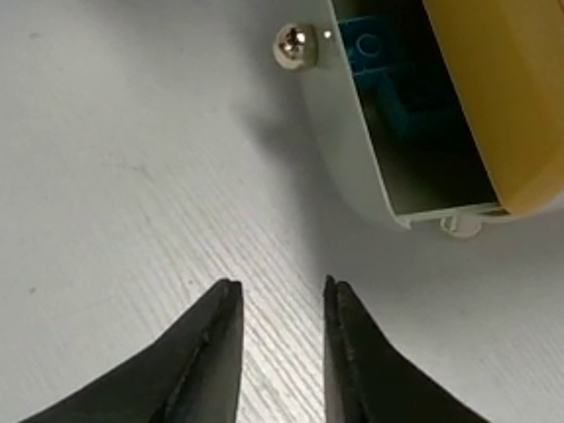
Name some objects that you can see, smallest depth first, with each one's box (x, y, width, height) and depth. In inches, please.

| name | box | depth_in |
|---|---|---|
| blue plastic block | [377, 65, 87, 75] | 14.6 |
| blue plastic block | [340, 16, 67, 76] | 15.0 |

